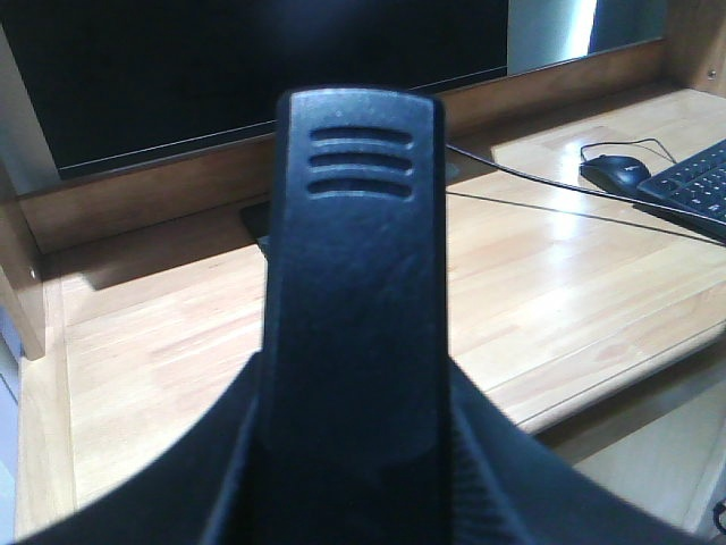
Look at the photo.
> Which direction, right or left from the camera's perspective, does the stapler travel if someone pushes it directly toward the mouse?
right
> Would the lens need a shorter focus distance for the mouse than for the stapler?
no
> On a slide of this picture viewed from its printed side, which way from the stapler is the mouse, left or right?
right
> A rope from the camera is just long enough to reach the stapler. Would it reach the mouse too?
no
